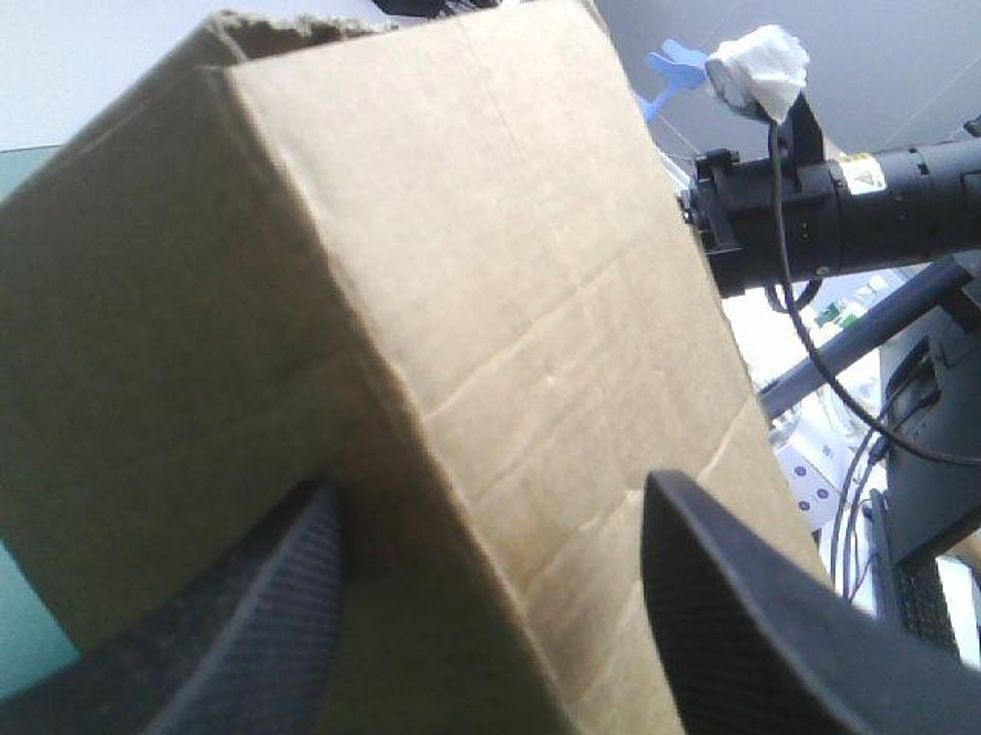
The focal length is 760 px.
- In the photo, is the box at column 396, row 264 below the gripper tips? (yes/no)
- no
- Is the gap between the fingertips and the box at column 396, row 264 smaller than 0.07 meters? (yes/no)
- yes
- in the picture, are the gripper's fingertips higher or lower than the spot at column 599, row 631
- higher
